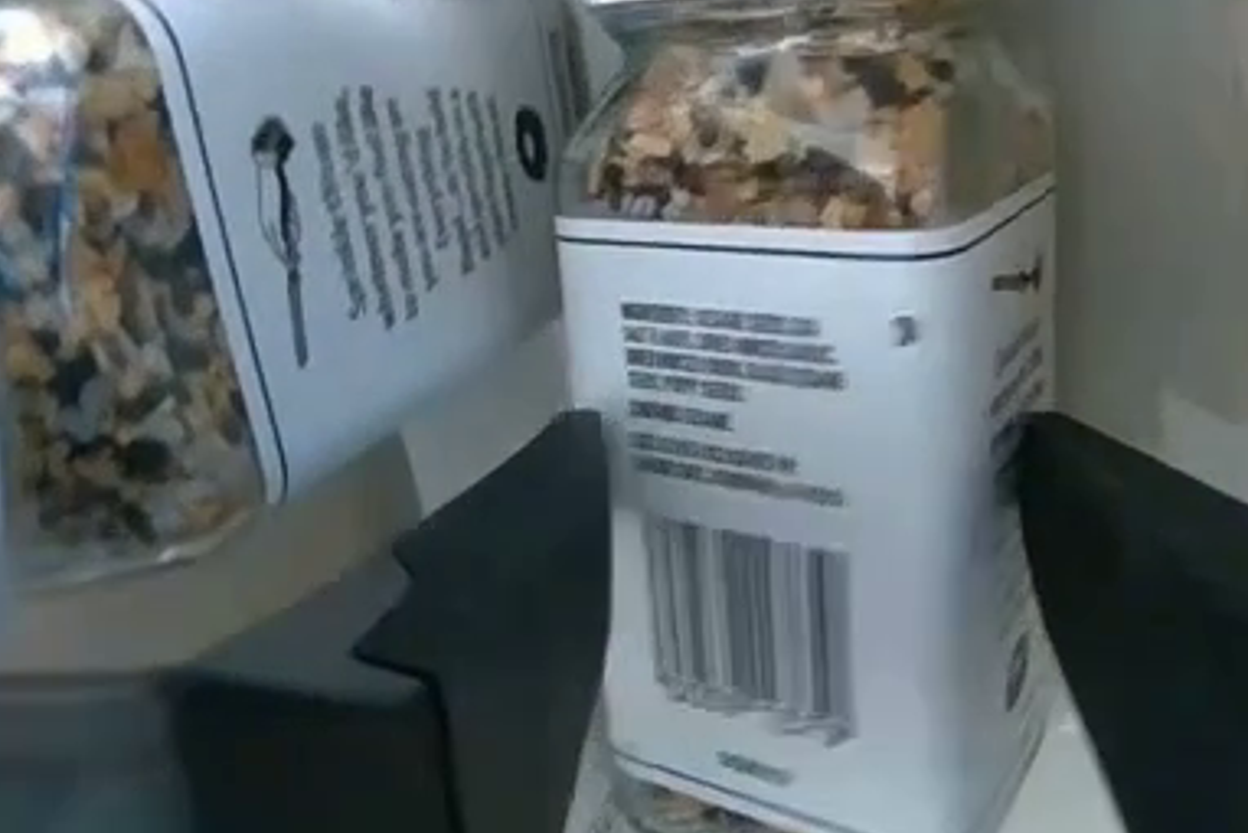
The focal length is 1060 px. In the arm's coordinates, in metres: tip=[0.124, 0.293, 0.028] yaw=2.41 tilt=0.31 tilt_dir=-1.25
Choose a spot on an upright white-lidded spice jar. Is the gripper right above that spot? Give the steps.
Upright white-lidded spice jar: pixel (805, 315)
Going straight down, the gripper lands at: (812, 476)
Gap right in the image ≈ 0.002 m
Gap up in the image ≈ 0.019 m
Image right, in the arm's axes = (cos(yaw), sin(yaw)) = (cos(2.41), sin(2.41)) = (-0.744, 0.668)
Image up, in the arm's axes = (-sin(yaw), cos(yaw)) = (-0.668, -0.744)
Move = gap right × image right + gap up × image up = 0.002 × (-0.744, 0.668) + 0.019 × (-0.668, -0.744) = (-0.014, -0.013) m
Goal = tip + move = (0.124, 0.293) + (-0.014, -0.013) = (0.110, 0.280) m
Length of the move = √((-0.014)² + (-0.013)²) = 0.019 m
Lined up (within 0.02 m)? 0.019 < 0.02, so yes
